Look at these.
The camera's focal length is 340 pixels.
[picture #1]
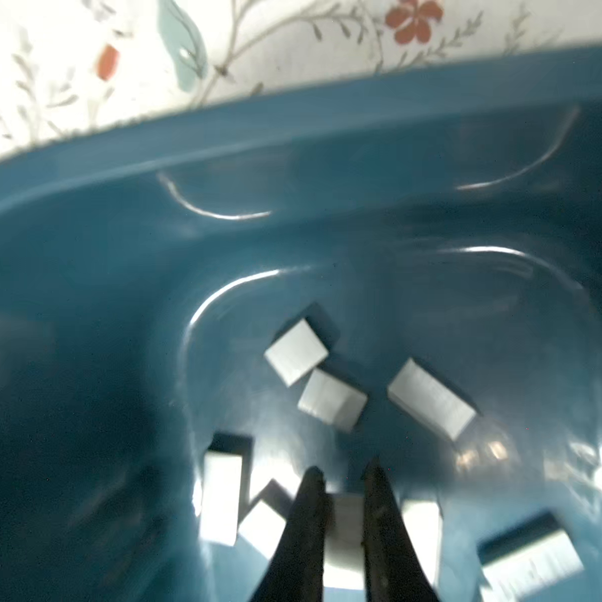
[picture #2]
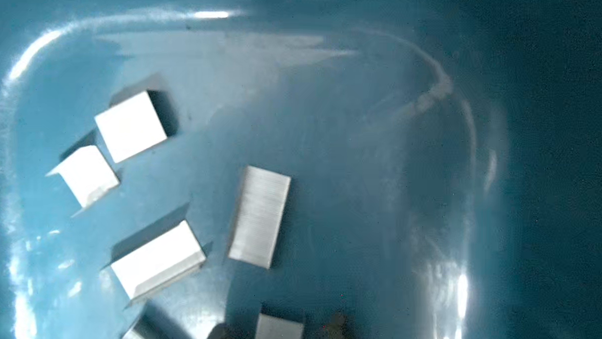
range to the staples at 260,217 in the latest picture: 9 centimeters
